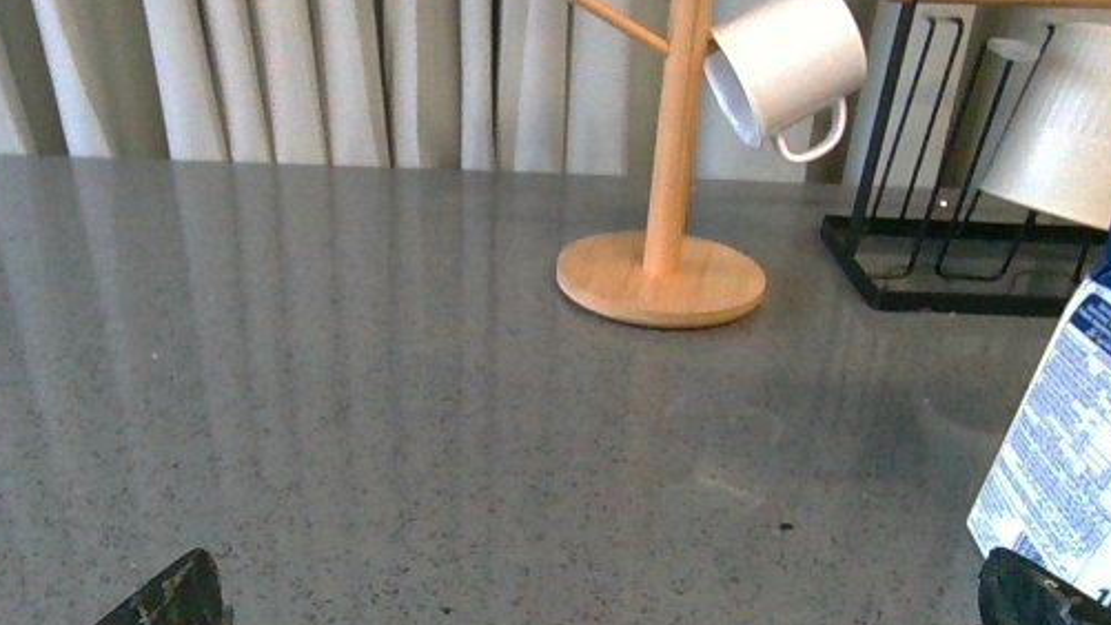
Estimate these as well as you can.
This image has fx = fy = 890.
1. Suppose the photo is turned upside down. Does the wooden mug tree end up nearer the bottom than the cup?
no
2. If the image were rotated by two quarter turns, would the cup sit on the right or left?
left
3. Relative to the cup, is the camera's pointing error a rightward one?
no
